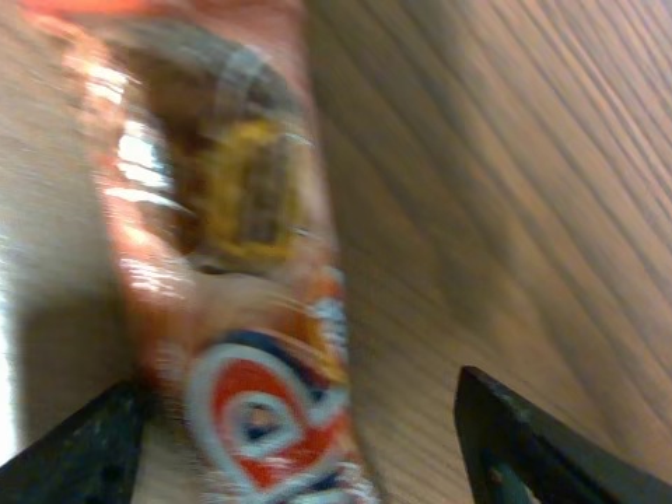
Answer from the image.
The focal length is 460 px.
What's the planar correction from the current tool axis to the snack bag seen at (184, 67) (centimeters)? 2 left, 7 up
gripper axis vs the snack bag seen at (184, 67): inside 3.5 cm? No.
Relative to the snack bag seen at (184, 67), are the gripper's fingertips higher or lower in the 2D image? Lower.
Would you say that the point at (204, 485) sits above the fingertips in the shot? No.
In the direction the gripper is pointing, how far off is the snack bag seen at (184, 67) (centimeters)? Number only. 1
